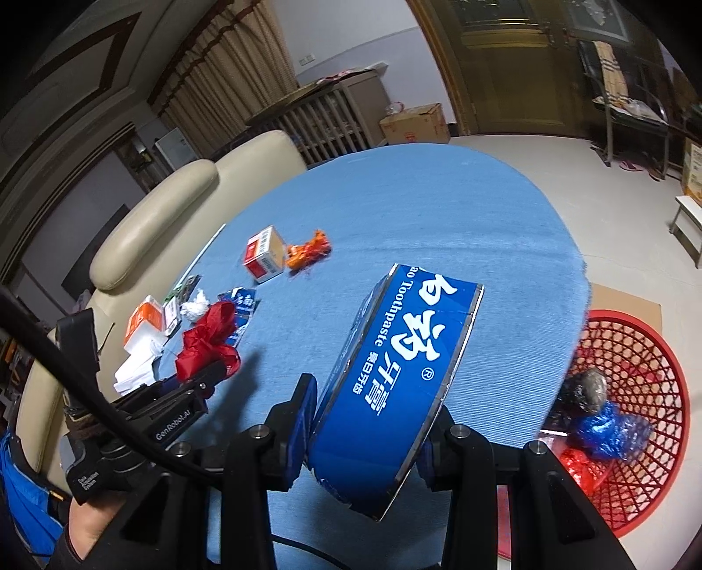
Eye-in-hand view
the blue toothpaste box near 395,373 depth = 8.3 cm.
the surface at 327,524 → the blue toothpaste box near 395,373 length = 16.7 cm.
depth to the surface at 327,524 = 15.6 cm.
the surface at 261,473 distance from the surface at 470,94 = 267.2 cm.
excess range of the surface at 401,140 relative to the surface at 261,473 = 184.1 cm.
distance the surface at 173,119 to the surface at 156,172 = 97.7 cm.
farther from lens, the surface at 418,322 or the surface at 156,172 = The surface at 156,172.
